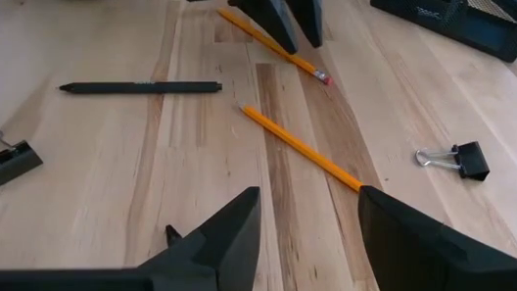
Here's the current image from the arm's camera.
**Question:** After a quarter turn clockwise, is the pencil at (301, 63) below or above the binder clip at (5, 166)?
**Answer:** Below

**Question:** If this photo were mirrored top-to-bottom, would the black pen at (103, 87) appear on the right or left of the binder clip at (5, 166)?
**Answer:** Right

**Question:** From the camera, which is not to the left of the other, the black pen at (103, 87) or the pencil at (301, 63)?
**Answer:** The pencil

